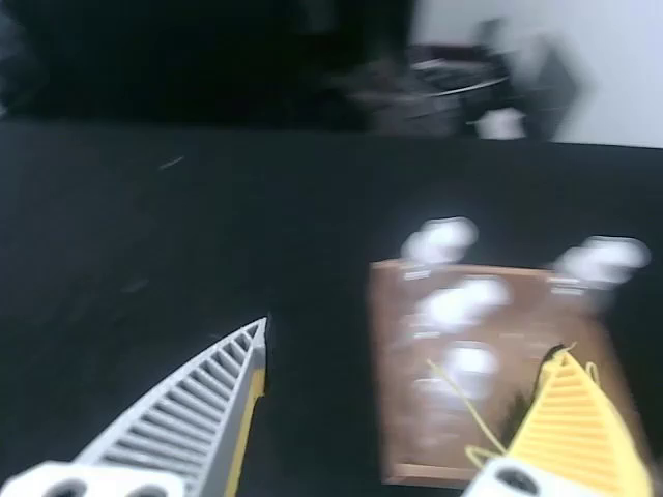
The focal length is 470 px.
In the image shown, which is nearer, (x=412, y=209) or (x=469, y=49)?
(x=412, y=209)

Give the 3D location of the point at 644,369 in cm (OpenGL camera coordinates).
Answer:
(26.9, -10.5, -38.9)

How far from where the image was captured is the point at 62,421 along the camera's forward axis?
33.8cm

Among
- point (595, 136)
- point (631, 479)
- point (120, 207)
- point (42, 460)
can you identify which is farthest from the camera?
point (595, 136)

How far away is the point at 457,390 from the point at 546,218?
0.216 meters

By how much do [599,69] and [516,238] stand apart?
0.876 meters

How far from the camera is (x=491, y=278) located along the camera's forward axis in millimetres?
398

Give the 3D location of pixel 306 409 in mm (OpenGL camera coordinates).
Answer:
(-10, -124, -350)

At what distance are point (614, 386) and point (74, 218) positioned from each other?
1.605ft

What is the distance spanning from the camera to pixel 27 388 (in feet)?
1.150

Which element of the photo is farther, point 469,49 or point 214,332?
point 469,49

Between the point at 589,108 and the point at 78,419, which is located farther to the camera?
the point at 589,108

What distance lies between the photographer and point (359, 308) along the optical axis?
0.398 metres

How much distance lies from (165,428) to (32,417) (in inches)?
12.66

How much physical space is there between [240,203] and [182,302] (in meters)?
0.117

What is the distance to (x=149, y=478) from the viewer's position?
71 mm

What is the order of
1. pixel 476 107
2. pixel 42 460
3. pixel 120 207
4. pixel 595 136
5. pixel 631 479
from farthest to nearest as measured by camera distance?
pixel 476 107
pixel 595 136
pixel 120 207
pixel 42 460
pixel 631 479

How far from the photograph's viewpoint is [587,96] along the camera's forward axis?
3.729 ft

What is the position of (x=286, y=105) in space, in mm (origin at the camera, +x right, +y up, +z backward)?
(-55, 227, -781)

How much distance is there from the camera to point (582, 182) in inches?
19.99

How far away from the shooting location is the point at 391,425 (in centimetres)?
34.8

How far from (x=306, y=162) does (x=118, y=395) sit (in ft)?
0.920

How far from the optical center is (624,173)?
0.518 m
